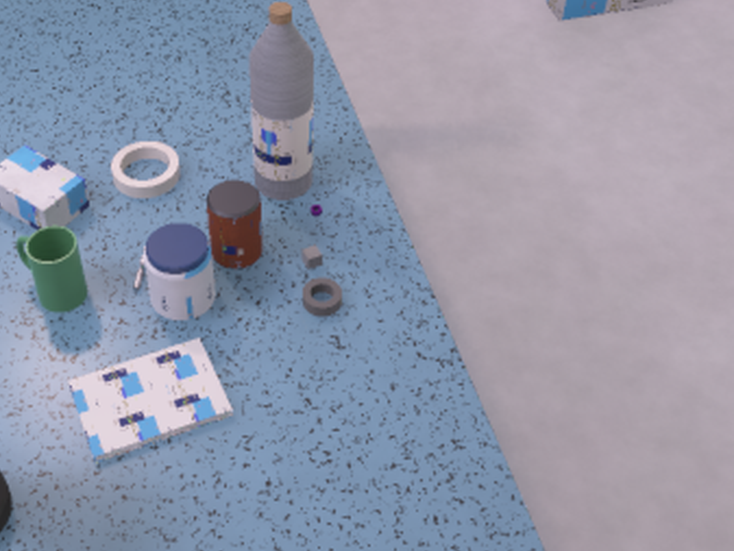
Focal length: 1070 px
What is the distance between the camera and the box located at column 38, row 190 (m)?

1.51

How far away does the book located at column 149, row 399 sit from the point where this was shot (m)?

1.33

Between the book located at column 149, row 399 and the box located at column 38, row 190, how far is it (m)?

0.39

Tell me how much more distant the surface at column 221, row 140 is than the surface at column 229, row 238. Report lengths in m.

0.23

